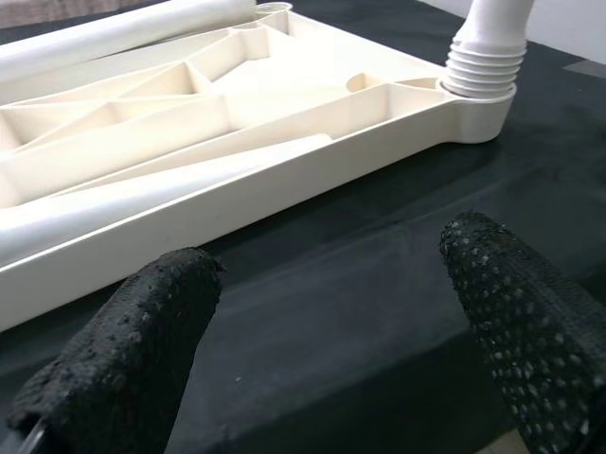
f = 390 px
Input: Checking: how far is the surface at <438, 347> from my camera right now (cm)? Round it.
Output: Around 16 cm
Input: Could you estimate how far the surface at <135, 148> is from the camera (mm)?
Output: Around 250 mm
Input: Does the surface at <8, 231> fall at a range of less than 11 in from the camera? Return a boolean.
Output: True
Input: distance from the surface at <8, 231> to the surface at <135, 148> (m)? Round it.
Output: Around 0.09 m
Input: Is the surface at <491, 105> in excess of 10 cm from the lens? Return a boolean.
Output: True
